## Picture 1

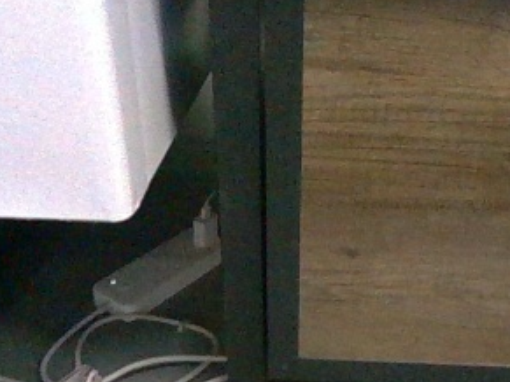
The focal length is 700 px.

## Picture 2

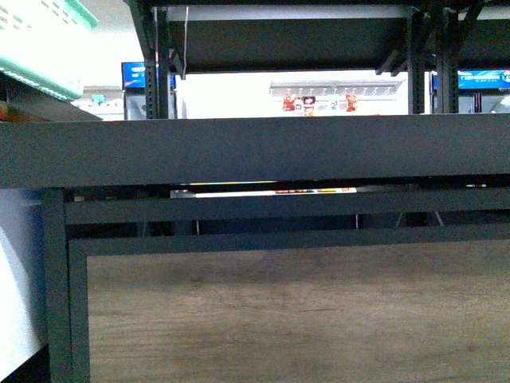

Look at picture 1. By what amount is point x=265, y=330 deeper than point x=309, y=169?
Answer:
10.1 cm
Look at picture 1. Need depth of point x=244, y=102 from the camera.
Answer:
57.8 cm
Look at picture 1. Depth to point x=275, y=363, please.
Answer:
71.8 cm
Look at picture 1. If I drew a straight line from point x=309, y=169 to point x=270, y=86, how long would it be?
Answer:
7.9 cm
